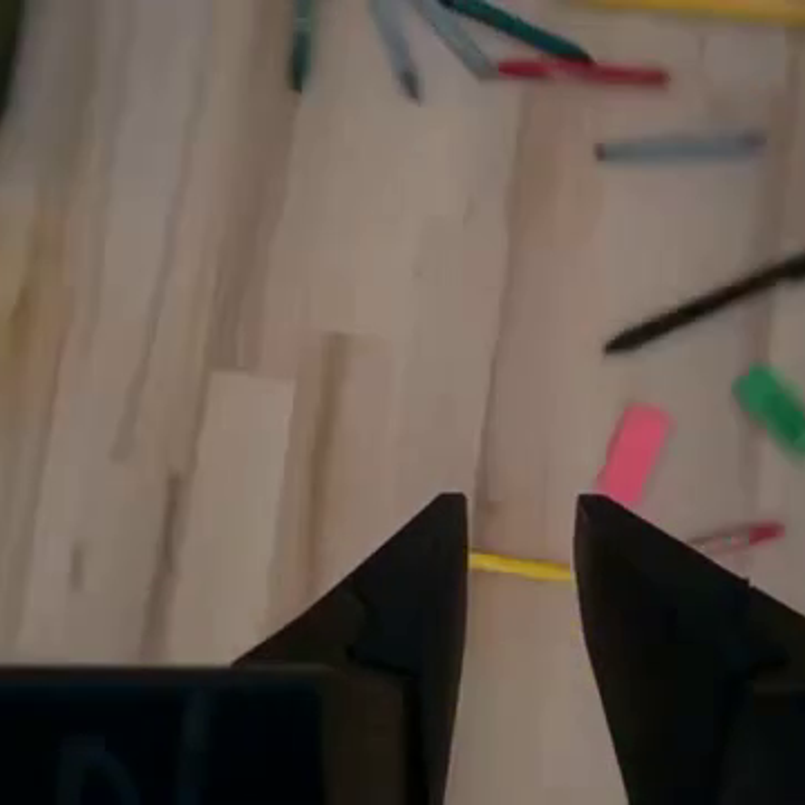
1. Which direction, left or right, in the image should the green eraser at (768,399) be carried to place it onto the pink eraser at (638,439)? Answer in JSON.
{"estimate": "left"}
2. If a vertical line is drawn on the image halfway between the pink eraser at (638,439) and the green eraser at (768,399), is the green eraser at (768,399) to its right or left? Answer in JSON.
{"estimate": "right"}
